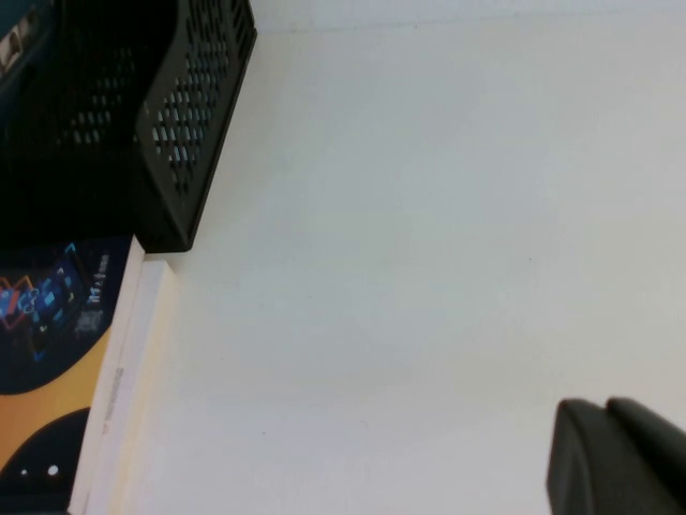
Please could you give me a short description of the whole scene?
A mostly empty white surface fills the view, with a black perforated plastic basket at the upper left. Below the basket are what look like books, the top one with a dark blue, orange and black cover. A dark, blurry shape, probably part of the gripper, shows at the lower right corner.
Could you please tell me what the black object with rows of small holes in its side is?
A black plastic basket.
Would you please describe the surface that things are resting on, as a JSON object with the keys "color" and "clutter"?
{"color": "white", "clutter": "mostly empty, with items along the left side"}
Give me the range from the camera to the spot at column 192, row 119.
That's 44.6 cm.
